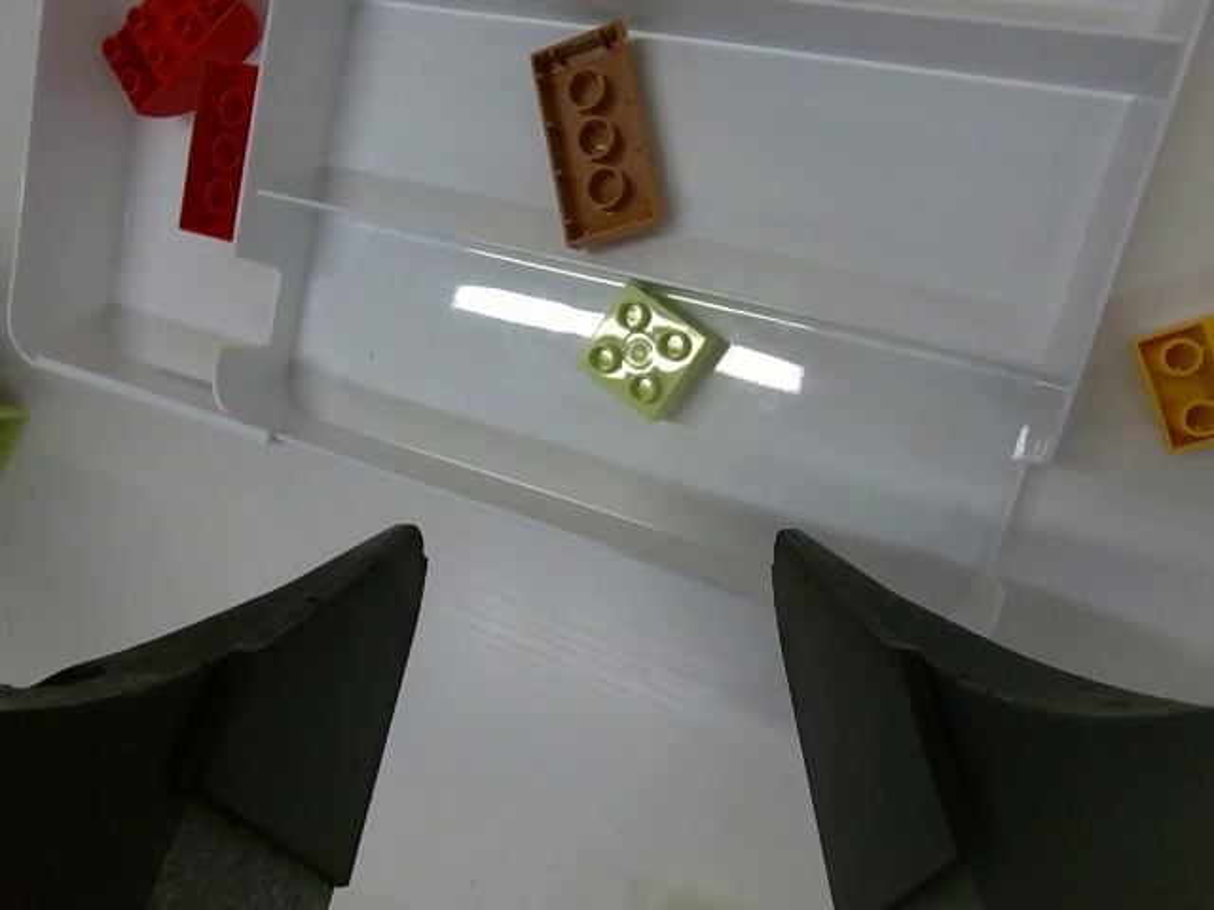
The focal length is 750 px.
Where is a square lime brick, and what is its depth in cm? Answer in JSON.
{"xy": [647, 355], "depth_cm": 22.7}
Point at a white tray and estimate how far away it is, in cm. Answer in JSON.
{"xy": [903, 188], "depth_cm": 21.9}
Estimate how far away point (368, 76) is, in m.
0.273
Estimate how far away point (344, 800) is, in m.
0.110
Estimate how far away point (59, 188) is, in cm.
29.2
